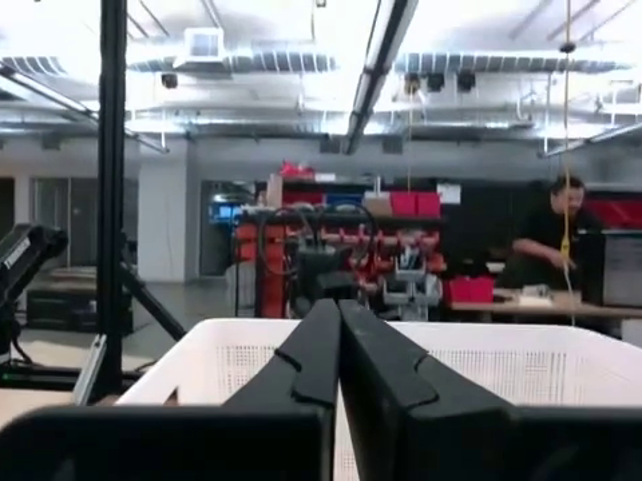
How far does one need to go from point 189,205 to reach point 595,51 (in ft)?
13.10

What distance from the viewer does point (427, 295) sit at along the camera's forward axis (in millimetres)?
2209

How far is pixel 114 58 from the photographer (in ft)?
2.35

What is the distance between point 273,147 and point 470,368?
458.3 cm

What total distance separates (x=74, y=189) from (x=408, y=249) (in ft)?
12.92

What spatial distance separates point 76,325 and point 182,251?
1453 mm

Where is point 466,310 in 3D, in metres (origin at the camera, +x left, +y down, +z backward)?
(-0.722, 0.353, -2.218)

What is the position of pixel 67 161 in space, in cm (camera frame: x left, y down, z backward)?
(279.0, -87.5, -455.4)

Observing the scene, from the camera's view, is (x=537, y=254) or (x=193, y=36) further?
(x=193, y=36)

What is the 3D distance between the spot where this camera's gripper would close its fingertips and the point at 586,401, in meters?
0.39

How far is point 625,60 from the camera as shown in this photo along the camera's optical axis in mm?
3505

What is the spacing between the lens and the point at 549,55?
3.43 metres

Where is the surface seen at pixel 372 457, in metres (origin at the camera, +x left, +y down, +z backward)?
(-0.009, 0.037, -0.074)

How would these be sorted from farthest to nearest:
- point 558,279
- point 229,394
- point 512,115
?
point 512,115, point 558,279, point 229,394

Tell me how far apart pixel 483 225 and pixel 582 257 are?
1.44m

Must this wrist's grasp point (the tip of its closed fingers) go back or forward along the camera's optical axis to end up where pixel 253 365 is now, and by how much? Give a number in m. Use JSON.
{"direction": "forward", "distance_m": 0.296}

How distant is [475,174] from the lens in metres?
4.71

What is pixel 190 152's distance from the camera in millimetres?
4814

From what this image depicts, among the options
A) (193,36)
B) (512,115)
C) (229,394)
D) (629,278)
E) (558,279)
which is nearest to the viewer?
(229,394)

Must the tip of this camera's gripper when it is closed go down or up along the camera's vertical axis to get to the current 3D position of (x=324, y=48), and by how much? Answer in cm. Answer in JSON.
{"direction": "up", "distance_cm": 154.4}

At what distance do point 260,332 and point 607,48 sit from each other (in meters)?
4.18

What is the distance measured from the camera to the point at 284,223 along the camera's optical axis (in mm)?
2594

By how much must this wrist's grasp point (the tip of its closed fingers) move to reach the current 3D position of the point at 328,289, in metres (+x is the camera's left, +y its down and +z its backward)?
(-0.005, 0.049, -0.492)

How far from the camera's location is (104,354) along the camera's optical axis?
2.399 feet

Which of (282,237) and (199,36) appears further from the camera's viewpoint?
(199,36)

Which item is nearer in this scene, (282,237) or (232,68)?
(282,237)

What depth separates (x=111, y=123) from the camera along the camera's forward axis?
720mm
